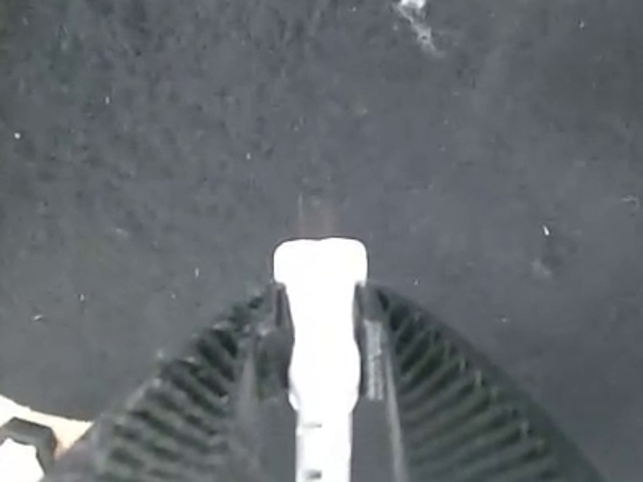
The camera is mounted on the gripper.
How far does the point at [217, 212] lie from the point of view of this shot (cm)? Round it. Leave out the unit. 21
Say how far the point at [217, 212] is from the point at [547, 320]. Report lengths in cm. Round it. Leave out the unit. 10
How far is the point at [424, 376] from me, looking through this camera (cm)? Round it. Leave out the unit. 11
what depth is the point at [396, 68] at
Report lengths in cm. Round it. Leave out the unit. 19
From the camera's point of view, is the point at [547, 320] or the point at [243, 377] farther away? point at [547, 320]
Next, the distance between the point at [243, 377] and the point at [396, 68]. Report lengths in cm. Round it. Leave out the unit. 11
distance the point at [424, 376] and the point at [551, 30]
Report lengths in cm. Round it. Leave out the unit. 11
